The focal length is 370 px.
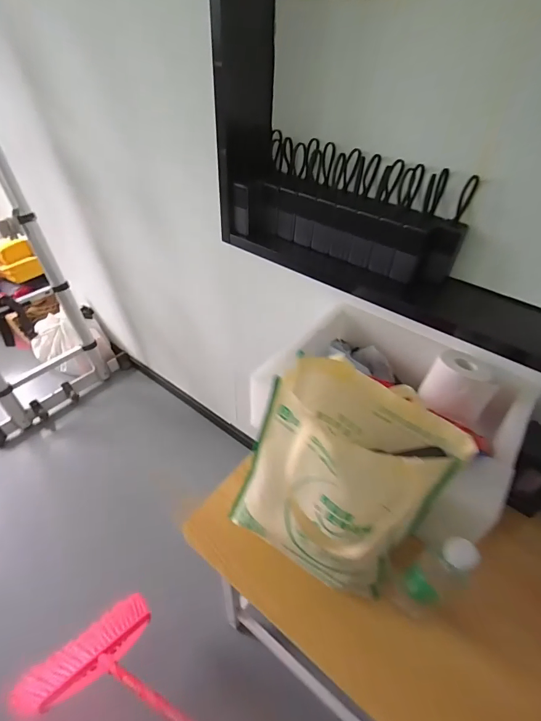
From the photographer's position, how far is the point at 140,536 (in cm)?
184.7

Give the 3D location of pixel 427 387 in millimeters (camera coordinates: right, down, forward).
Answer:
(311, 54, 736)

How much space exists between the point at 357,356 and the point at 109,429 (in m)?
1.390

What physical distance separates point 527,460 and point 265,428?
0.456 meters

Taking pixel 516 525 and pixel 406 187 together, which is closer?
pixel 516 525

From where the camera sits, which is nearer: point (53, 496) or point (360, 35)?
point (360, 35)

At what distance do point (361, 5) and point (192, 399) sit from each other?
1.369 metres

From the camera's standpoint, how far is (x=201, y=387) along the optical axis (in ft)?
5.069

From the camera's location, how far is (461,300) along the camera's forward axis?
84.3cm

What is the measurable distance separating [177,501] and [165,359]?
2.597 feet

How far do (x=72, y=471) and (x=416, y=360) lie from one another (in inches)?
63.45

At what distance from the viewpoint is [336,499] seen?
0.475 meters

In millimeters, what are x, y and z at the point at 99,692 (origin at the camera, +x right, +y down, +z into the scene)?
(-440, 854, 960)

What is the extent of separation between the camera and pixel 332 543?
1.515ft

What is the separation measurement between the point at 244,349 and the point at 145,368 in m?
0.770

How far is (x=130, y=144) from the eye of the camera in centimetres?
109.4

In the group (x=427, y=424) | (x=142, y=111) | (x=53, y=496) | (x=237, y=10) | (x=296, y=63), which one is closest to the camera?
(x=427, y=424)

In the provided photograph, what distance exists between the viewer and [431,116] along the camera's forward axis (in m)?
0.754

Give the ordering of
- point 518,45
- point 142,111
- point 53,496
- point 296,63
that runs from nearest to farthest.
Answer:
point 518,45
point 296,63
point 142,111
point 53,496

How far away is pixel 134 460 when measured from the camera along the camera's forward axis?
73.24 inches

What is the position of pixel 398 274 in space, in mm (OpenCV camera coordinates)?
(289, -194, 840)

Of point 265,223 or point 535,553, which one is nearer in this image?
point 535,553

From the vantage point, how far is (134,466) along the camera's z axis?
1861 mm
